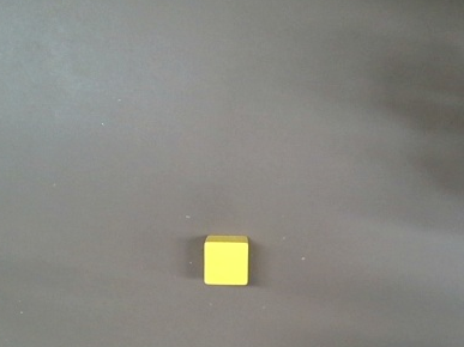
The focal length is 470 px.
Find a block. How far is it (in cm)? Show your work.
Position in the image: (226, 261)
Endpoints: (227, 236), (227, 285)
Size in pixels = 285 - 236 = 49 px
Real size ≈ 5.6 cm
Depth = focal length × real size / size in pixels = 470 × 5.6 / 49 = 53.7 cm
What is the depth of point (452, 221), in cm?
56.8
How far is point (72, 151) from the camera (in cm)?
56.0
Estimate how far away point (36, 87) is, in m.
0.549
